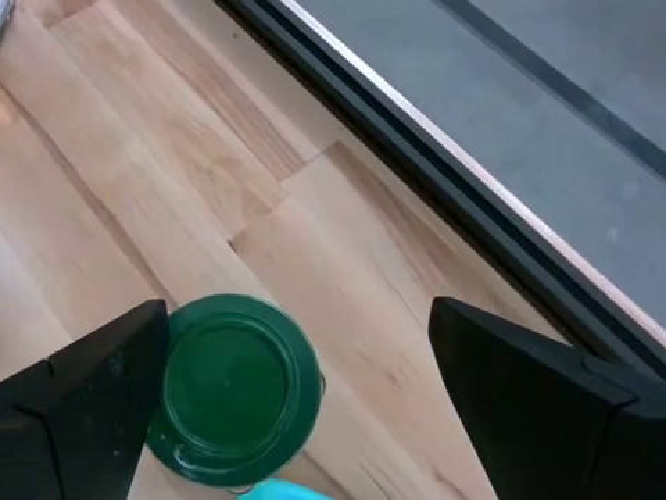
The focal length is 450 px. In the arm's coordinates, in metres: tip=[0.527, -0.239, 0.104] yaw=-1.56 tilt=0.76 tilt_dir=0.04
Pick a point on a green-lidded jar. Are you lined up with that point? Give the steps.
Green-lidded jar: at (235, 389)
Spot straight below the gripper: (310, 325)
Gap right in the picture ≈ -0.018 m
Gap up in the picture ≈ -0.015 m
Picture right, in the arm's axes = (cos(yaw), sin(yaw)) = (cos(-1.56), sin(-1.56)) = (0.011, -1.000)
Picture up, in the arm's axes = (-sin(yaw), cos(yaw)) = (1.000, 0.011)
Move = gap right · picture right + gap up · picture up = -0.018 · (0.011, -1.000) + (-0.015) · (1.000, 0.011) = (-0.015, 0.018) m
Goal = tip + move = (0.527, -0.239) + (-0.015, 0.018) = (0.512, -0.221) m
Length of the move = √((-0.015)² + 0.018²) = 0.023 m
Lined up (within 0.02 m)? 0.023 ≥ 0.02, so no
